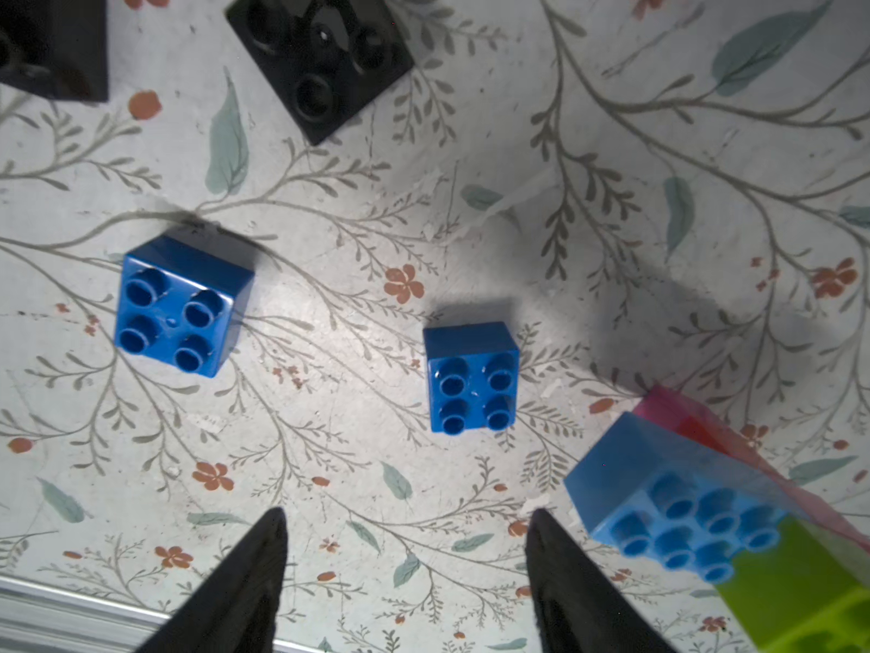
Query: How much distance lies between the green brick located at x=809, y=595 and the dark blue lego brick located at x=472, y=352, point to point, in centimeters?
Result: ~10.6 cm
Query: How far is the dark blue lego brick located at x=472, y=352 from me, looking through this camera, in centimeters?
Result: ~12.4 cm
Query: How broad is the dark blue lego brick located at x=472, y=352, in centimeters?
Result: ~3.1 cm
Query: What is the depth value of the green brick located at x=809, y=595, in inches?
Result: ~3.8 in
